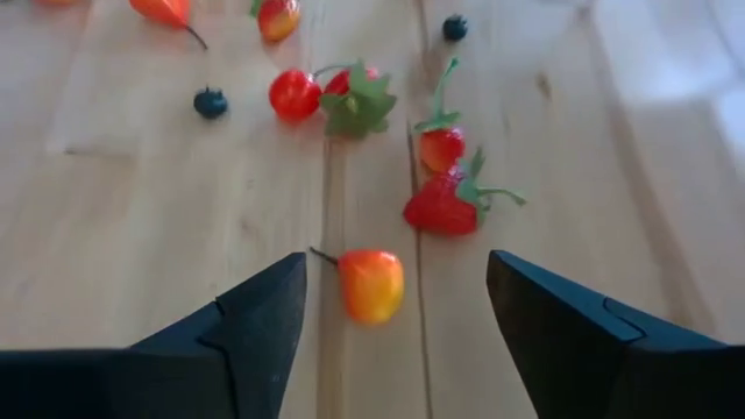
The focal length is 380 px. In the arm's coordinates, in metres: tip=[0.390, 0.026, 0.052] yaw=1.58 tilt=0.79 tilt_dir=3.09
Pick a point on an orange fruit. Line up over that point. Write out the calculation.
Orange fruit: at (371, 285)
Going straight down, the gripper lands at: (390, 298)
Offset right in the image ≈ -0.007 m
Offset up in the image ≈ 0.004 m
Image right, in the arm's axes = (cos(yaw), sin(yaw)) = (cos(1.58), sin(1.58)) = (-0.009, 1.000)
Image up, in the arm's axes = (-sin(yaw), cos(yaw)) = (-1.000, -0.009)
Move = offset right * image right + offset up * image up = -0.007 * (-0.009, 1.000) + 0.004 * (-1.000, -0.009) = (-0.004, -0.007) m
New position = tip + move = (0.390, 0.026) + (-0.004, -0.007) = (0.386, 0.019) m
Length of the move = sqrt((-0.004)^2 + (-0.007)^2) = 0.008 m
Already lined up (within 0.02 m)? 0.008 < 0.02, so yes
